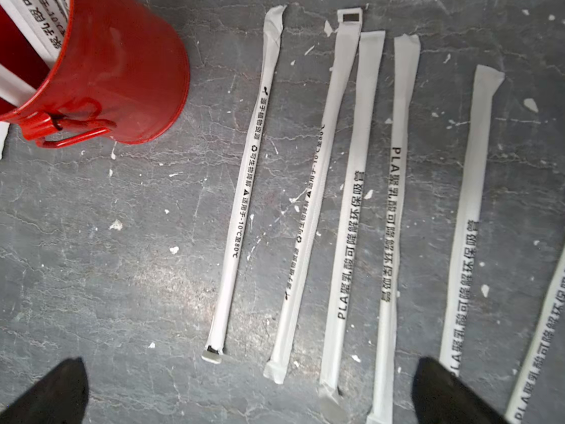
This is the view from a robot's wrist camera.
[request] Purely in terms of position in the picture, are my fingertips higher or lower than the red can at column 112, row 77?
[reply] lower
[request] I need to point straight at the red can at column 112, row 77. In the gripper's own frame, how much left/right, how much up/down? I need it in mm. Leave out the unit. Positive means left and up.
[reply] [73, 55]
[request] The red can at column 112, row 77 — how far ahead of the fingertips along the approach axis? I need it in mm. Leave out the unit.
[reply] 112
